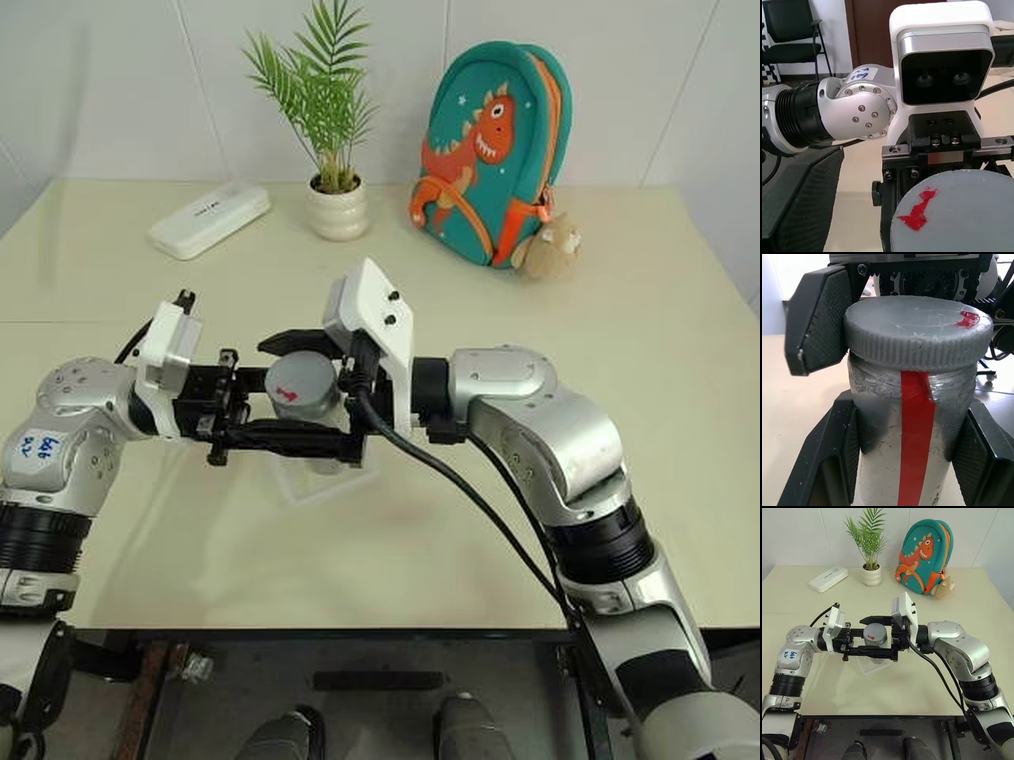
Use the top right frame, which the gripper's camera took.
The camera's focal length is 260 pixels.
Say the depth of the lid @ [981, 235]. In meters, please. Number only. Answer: 0.065
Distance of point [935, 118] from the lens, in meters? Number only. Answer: 0.142
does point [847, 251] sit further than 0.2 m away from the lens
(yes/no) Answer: yes
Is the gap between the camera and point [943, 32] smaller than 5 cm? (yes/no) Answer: no
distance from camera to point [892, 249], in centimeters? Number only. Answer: 6.7
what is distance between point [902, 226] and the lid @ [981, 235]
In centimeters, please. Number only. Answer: 2.1
